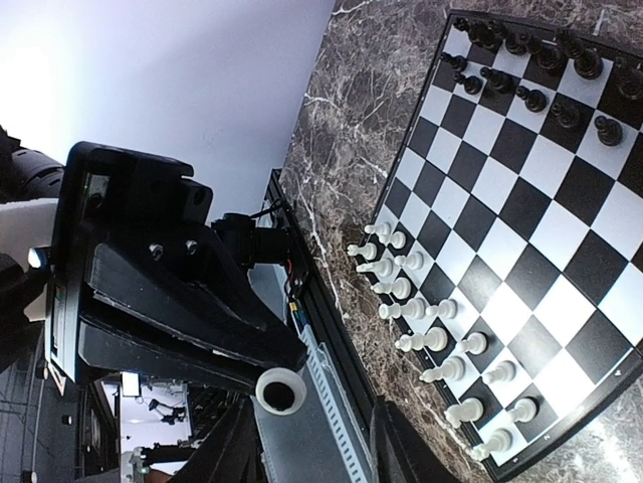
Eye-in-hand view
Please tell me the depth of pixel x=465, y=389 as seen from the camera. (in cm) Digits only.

22.7

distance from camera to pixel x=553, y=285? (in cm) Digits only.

17.3

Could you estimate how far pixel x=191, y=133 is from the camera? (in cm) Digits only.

63.9

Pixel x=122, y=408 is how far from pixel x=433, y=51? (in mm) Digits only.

3824

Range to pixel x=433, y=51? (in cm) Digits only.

29.7

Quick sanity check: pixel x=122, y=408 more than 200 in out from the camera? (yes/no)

no

